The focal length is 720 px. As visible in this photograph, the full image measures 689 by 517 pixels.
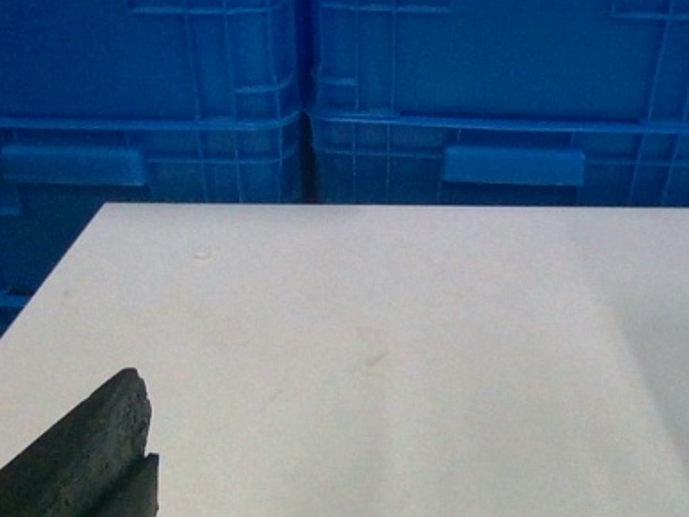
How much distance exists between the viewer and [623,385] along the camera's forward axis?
363 mm

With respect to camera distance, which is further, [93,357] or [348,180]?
[348,180]

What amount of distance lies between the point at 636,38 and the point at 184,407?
383 mm

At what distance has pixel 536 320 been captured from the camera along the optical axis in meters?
0.414

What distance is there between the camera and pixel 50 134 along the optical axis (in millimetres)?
527

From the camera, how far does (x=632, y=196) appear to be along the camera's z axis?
54.6 centimetres

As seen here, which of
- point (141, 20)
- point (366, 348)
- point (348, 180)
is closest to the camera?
point (366, 348)

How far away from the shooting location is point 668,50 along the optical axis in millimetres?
489

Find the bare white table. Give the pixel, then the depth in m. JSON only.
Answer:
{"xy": [409, 344], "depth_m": 0.398}

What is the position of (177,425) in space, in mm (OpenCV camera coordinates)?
(-79, 79, 350)

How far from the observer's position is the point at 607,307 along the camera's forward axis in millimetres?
421

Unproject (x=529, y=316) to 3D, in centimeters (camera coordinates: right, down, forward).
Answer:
(10.8, 3.4, 41.7)

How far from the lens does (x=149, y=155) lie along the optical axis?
0.531 meters

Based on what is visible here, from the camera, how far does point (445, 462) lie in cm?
32.5

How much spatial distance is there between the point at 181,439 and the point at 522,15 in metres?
0.350

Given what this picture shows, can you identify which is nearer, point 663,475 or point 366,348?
point 663,475

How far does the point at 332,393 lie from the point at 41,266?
0.327m

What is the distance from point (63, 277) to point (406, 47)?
0.275m
